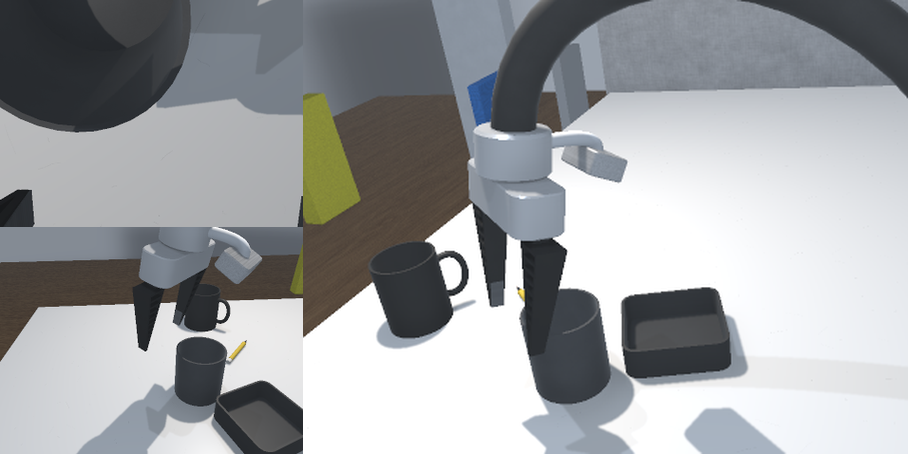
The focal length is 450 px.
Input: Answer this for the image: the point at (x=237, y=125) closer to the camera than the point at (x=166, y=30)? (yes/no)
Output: No
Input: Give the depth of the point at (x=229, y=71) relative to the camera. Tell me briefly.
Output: It's 27.3 cm away.
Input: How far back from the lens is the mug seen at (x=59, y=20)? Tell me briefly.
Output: Close to 25.9 cm.
